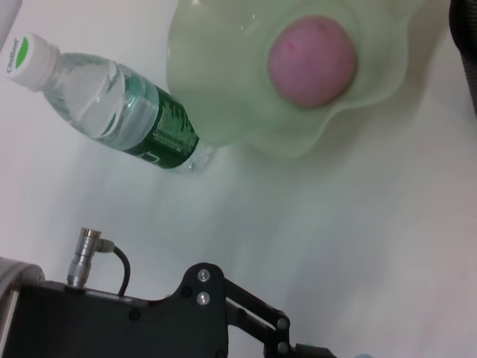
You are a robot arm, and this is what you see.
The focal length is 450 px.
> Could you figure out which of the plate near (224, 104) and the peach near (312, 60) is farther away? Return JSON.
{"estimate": "plate"}
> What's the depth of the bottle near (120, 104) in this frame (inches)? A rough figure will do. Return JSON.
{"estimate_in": 12}
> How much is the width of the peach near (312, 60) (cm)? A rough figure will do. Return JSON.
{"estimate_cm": 6}
